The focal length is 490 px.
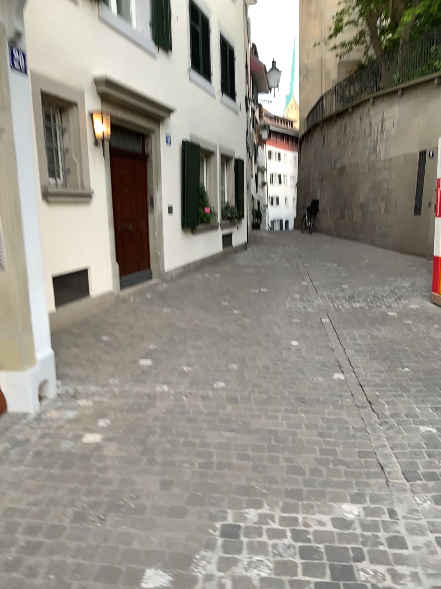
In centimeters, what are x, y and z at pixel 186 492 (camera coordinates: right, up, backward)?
(-18, -101, -250)

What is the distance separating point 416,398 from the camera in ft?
11.8

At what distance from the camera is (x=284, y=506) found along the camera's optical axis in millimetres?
2385

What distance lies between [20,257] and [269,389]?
205cm

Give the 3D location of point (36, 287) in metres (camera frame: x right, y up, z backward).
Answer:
(-1.30, 0.04, -3.44)

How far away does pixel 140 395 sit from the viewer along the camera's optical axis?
367 cm

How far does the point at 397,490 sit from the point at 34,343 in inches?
98.4

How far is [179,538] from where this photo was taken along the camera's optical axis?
2166mm

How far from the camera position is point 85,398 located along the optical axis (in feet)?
11.9

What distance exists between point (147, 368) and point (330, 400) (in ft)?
5.22

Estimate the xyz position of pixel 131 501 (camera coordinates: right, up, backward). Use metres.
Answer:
(-0.45, -1.03, -2.42)

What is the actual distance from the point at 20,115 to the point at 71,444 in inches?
82.6

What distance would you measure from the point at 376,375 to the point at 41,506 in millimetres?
2784

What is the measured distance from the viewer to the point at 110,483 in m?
2.57

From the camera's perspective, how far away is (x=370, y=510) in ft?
7.70

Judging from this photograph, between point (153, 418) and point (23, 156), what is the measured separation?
1.94 meters

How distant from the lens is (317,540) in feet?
7.07

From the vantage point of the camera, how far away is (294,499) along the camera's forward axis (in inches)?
95.9
